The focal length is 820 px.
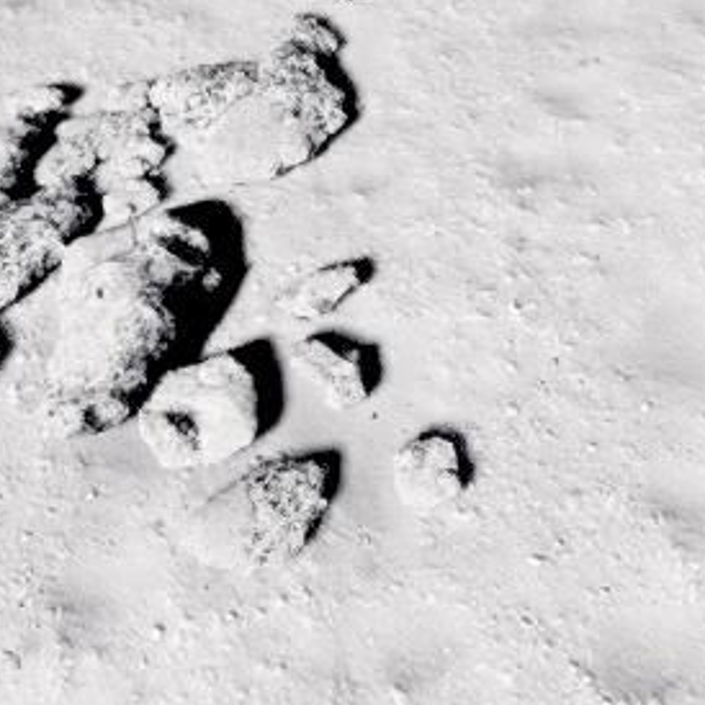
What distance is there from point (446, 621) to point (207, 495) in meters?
1.97

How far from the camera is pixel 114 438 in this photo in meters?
6.55

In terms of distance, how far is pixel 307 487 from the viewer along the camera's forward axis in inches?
233

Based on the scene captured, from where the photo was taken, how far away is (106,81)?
359 inches

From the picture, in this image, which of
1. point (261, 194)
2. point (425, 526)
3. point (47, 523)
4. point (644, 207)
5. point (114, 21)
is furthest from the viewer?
point (114, 21)

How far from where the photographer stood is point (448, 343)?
6.63 metres

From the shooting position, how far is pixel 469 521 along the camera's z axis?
229 inches

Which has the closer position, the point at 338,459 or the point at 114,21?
the point at 338,459

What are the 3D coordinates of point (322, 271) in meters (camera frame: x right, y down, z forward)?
(-0.25, -0.70, 6.94)

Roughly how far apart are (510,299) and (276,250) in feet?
6.99

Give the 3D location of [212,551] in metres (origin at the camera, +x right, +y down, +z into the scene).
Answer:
(-0.98, 1.38, 5.79)

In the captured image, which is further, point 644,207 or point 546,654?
point 644,207

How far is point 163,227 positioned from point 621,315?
12.9 feet

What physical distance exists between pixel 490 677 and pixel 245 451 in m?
2.37

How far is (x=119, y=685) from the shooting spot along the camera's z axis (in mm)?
5535

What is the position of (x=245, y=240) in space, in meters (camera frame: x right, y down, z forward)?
(-0.98, -1.03, 7.49)

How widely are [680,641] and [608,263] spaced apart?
3.03 m

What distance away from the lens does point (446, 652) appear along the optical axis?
5382mm

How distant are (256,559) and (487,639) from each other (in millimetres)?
1636

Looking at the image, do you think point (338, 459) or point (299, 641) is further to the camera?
point (338, 459)

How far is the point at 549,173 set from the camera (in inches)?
294

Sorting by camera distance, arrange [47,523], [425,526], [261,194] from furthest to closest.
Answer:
[261,194] → [47,523] → [425,526]

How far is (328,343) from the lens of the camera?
6.77 m
